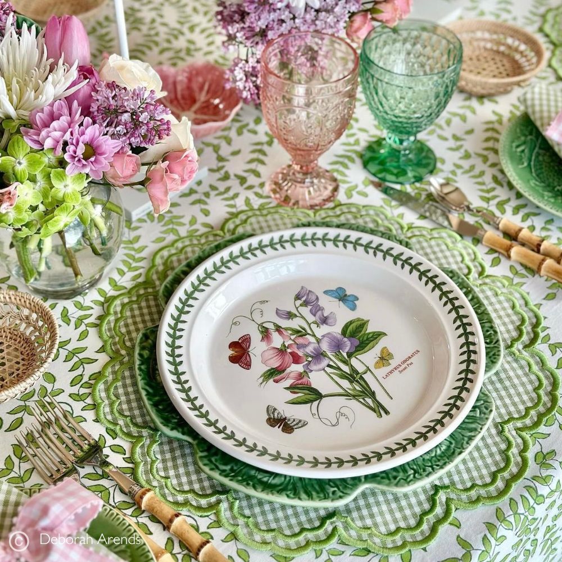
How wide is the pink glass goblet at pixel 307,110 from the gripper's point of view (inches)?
3.0
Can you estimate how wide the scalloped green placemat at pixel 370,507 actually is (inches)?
12.7
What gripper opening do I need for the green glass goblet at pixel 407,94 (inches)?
3.1
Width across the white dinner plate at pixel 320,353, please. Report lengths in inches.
9.6
